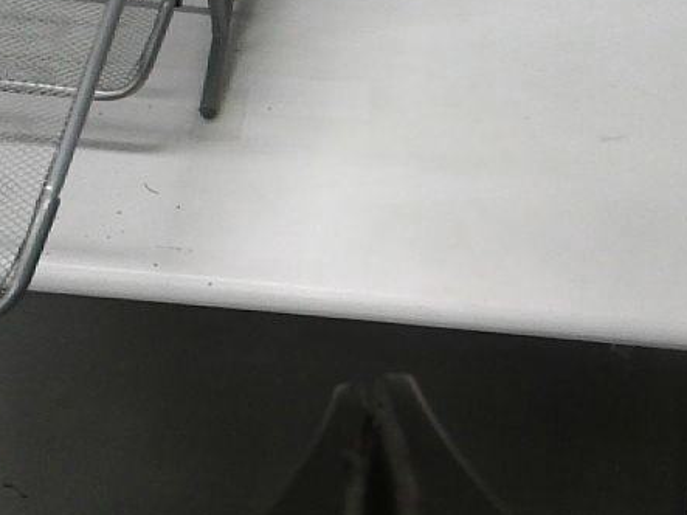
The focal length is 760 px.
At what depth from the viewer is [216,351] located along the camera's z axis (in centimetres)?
115.7

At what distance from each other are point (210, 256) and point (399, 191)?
11.3 cm

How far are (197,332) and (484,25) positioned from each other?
2.557ft

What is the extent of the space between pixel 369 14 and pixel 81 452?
839 millimetres

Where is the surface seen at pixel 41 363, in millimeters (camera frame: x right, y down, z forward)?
(-452, 158, 1171)

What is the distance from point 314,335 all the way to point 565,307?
2.470 ft

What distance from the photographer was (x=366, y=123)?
0.462m

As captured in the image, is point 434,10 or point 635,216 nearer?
point 635,216

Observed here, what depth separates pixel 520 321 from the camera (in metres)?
0.400

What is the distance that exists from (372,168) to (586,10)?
19.6 centimetres

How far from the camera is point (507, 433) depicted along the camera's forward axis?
1079 millimetres

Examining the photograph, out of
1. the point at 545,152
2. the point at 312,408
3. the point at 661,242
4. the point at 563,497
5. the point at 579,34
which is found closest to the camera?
the point at 661,242

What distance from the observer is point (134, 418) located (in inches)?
44.31

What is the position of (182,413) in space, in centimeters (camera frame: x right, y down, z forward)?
(-23.3, 22.5, 112.4)

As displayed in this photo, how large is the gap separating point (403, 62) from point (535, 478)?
0.744 metres

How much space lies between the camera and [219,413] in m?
1.121

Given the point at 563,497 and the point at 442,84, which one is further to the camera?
the point at 563,497

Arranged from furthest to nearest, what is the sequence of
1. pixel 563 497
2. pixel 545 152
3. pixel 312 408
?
pixel 312 408 → pixel 563 497 → pixel 545 152

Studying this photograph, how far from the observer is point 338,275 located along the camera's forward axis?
41.2 centimetres

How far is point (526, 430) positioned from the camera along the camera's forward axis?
108.1 centimetres

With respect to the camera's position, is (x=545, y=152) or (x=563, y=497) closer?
(x=545, y=152)

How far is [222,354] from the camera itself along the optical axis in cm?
115.7

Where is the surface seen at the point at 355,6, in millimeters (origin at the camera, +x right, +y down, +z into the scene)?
(8, -168, 509)
